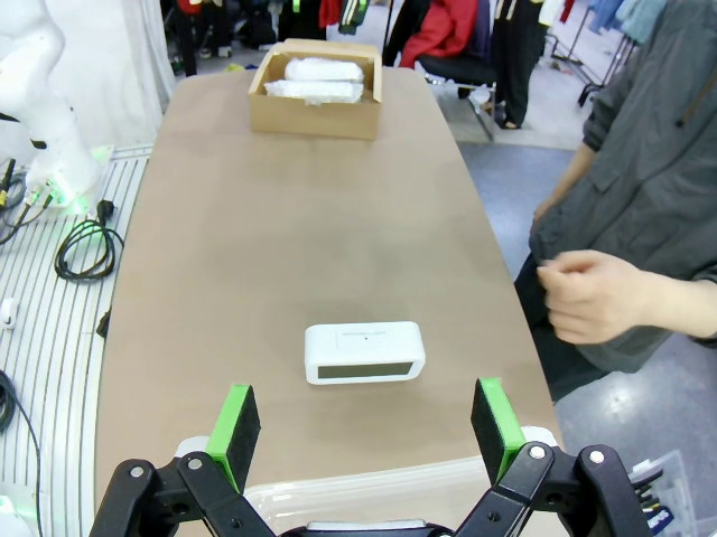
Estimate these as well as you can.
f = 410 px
Write the position of the clock relative to the camera as x, y, z, in centimeters, using the axes x right, y down, z forward.
=> (0.7, 8.4, 44.0)
where is the wrapped clocks relative to the camera? answer as x, y, z in centimeters, using x right, y down, z forward.
=> (-7.1, -39.5, 74.1)
